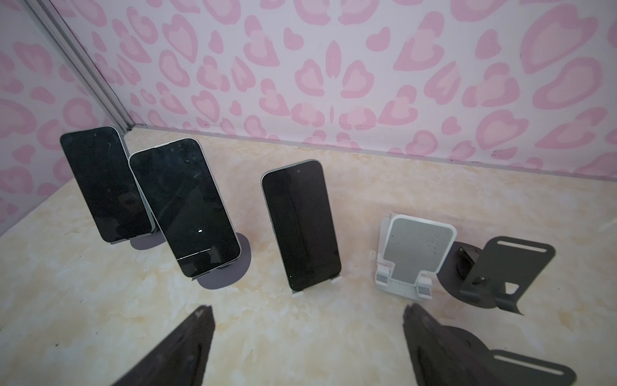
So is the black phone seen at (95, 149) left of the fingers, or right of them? left
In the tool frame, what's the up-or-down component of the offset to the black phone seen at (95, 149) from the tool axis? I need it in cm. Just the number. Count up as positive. +1.0
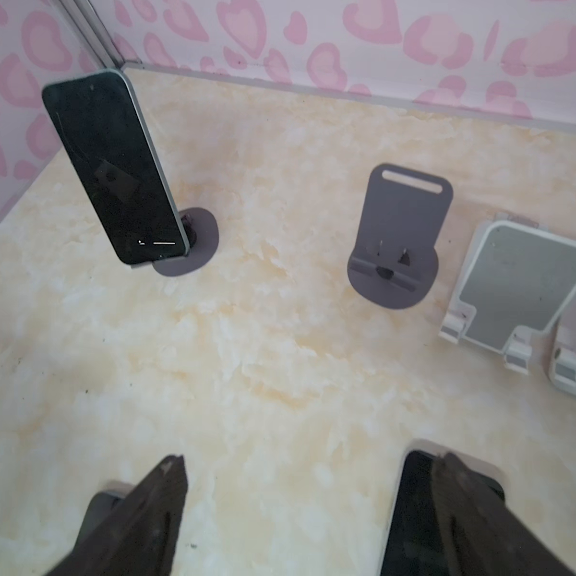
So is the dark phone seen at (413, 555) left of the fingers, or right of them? right
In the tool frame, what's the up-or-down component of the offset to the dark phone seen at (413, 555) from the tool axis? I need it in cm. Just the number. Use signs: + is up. -16.5
